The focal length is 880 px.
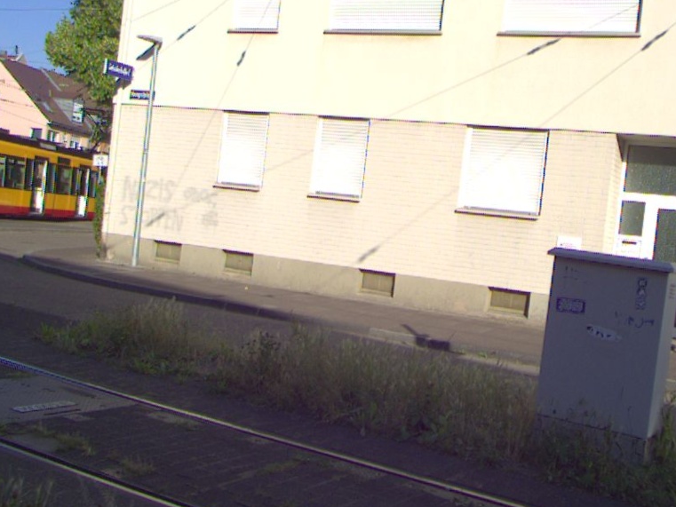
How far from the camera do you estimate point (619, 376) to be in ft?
19.1

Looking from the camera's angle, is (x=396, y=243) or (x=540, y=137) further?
(x=396, y=243)

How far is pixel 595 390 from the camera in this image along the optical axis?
5905mm

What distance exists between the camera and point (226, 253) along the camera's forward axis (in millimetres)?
17900

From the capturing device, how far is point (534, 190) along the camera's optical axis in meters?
14.7

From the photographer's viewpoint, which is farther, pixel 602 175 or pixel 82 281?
pixel 82 281

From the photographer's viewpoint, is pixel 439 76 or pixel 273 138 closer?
pixel 439 76

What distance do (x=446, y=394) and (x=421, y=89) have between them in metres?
9.93

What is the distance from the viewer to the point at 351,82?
1641cm

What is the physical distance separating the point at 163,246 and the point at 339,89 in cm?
512

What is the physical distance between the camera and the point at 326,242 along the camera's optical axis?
655 inches

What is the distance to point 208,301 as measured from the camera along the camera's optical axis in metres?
14.9

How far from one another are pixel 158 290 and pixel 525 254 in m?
6.35

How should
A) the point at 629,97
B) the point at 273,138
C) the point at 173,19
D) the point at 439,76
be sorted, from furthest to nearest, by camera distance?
the point at 173,19 > the point at 273,138 > the point at 439,76 > the point at 629,97

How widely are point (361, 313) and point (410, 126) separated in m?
3.58

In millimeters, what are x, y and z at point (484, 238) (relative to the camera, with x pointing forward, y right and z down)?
(15075, 2556, -261)

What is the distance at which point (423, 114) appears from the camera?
15.7 m

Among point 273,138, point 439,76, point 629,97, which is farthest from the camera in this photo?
point 273,138

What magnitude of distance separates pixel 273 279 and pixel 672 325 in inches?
470

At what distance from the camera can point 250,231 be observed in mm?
17468

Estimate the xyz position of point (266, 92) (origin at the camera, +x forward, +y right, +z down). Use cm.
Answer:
(1728, -136, -303)

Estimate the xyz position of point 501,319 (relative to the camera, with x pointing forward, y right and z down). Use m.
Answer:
(14.91, 2.83, 1.09)

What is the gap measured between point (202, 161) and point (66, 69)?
23101 millimetres
